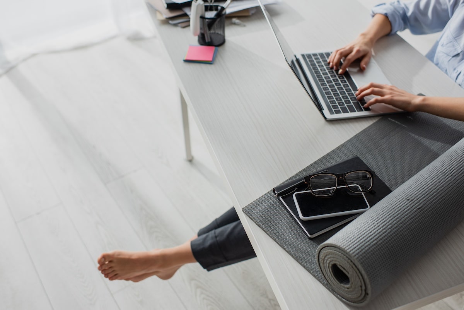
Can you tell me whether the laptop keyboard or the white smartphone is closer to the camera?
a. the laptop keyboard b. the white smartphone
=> b
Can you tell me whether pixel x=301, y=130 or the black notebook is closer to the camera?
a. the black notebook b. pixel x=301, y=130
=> a
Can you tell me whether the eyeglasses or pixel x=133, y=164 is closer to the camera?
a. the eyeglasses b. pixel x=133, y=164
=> a
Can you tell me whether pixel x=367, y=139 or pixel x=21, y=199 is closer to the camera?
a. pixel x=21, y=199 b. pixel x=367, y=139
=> b
